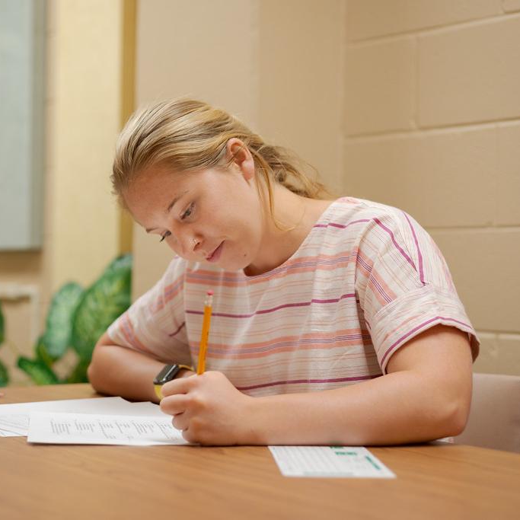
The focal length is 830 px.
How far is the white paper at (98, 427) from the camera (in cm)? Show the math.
Edge pixels: (29, 427), (181, 431)
Physical span ≈ 20.7 cm
Span in the image = sqrt((181 - 29)^2 + (431 - 427)^2) = 152 px
Depth = focal length * physical span / span in the image = 830 * 20.7 / 152 = 113.0 cm
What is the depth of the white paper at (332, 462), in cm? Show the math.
Edge pixels: (274, 462), (383, 463)
Physical span ≈ 12.0 cm
Span in the image = sqrt((383 - 274)^2 + (463 - 462)^2) = 109 px
Depth = focal length * physical span / span in the image = 830 * 12.0 / 109 = 91.4 cm
